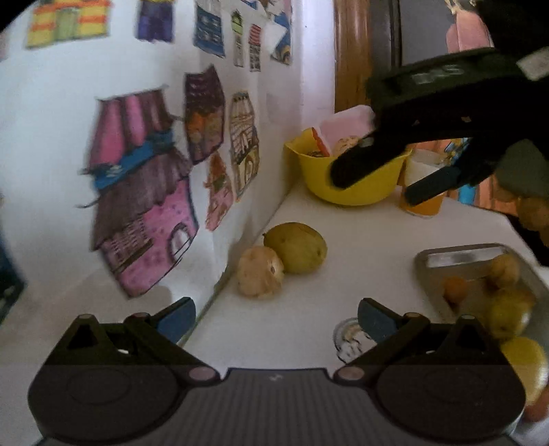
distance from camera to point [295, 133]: 18 inches.
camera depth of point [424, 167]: 14 inches.
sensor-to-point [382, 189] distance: 15 inches.
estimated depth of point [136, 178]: 5 inches.
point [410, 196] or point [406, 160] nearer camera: Point [410, 196].
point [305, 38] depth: 16 inches.
